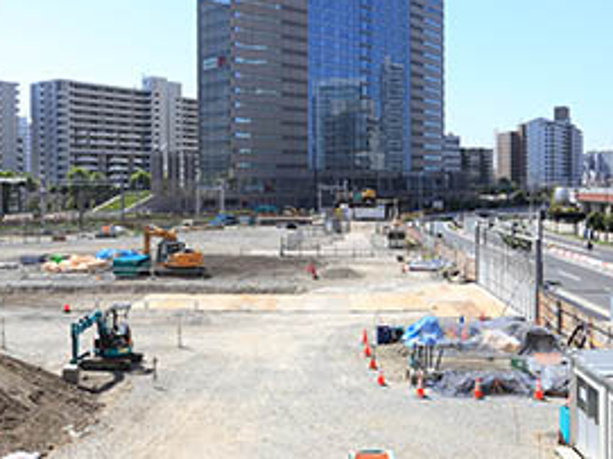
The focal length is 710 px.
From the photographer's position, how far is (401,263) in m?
59.6

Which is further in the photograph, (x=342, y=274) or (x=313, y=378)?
(x=342, y=274)

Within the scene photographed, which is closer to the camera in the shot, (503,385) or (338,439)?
(338,439)

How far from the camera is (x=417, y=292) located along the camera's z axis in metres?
44.8

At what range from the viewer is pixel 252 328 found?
33.9m

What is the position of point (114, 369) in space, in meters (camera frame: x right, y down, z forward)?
(-6.97, 5.05, 25.86)

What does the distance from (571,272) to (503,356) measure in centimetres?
3146

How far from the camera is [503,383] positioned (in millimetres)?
23228

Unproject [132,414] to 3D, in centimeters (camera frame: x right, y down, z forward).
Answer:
(-515, 545, 2118)

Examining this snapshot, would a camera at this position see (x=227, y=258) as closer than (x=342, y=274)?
No

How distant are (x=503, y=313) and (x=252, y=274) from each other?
74.1ft

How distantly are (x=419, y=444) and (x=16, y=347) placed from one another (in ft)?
62.6

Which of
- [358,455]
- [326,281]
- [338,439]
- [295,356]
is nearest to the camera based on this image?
[358,455]

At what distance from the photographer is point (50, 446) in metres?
18.5

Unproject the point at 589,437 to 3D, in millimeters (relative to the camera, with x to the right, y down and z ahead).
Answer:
(6685, 4898, 17044)

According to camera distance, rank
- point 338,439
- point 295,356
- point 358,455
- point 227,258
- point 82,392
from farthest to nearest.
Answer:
point 227,258
point 295,356
point 82,392
point 338,439
point 358,455

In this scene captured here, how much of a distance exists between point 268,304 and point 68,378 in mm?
18512

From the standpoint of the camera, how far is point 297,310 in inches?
1532

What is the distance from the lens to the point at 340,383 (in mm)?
24548

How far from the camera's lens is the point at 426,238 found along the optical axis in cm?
7618

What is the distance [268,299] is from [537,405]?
74.2 ft

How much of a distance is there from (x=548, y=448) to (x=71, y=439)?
1239 cm

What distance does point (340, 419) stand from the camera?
20.7 meters
